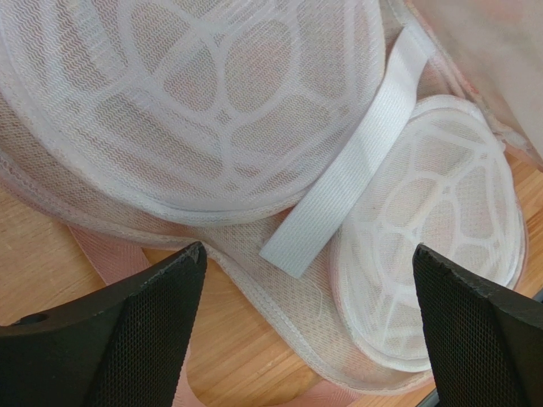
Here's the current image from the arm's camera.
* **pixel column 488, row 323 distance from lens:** 8.1 cm
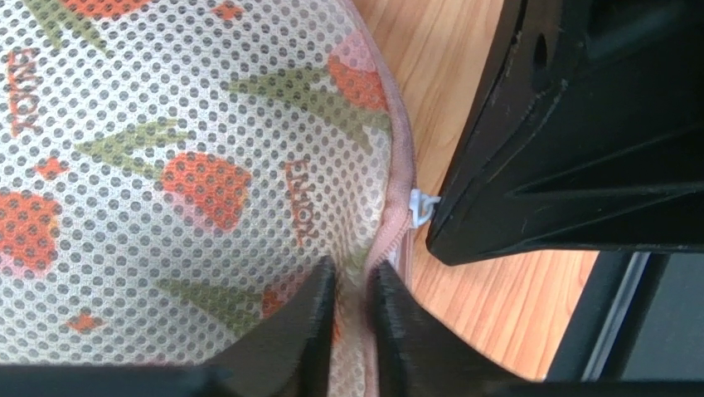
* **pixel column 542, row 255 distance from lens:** 20.3 cm
